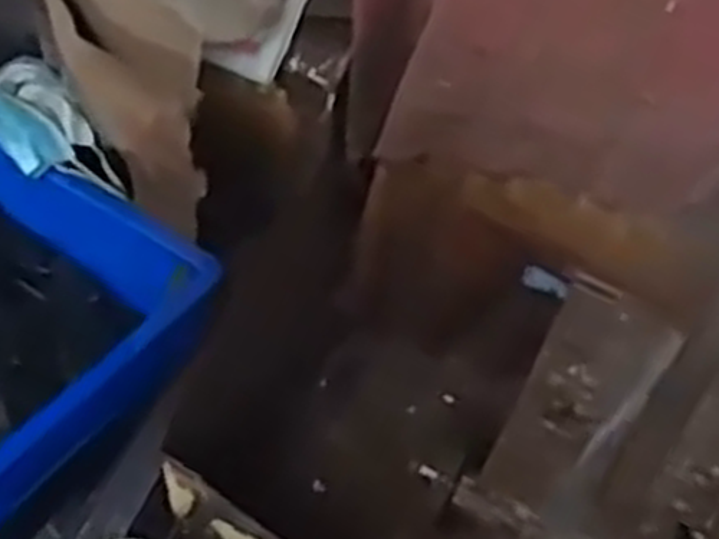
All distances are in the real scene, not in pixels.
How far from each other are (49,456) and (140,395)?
0.07 meters

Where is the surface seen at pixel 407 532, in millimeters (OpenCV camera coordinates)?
(29, 166, 726)

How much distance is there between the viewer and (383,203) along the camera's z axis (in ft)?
2.22

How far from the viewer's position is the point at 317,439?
0.79 m

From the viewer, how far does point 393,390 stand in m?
0.84

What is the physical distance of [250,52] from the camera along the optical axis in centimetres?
67.7

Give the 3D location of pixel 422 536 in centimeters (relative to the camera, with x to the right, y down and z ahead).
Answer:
(3.8, 16.8, 72.5)

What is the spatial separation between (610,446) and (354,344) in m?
0.21

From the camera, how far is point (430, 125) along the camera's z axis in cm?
61.8

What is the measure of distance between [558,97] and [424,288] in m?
0.27

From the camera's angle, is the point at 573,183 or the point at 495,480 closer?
the point at 573,183

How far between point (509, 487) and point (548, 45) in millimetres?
290

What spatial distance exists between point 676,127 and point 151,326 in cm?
34.8

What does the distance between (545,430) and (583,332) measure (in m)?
0.07

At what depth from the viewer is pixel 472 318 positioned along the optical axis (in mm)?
831

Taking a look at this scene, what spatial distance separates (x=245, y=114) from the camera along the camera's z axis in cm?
73.4

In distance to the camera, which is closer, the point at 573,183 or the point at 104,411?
the point at 573,183

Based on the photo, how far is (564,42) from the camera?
57.5 centimetres

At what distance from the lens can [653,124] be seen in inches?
22.78

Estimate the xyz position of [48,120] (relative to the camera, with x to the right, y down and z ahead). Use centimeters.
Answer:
(-21.6, -10.4, 78.0)
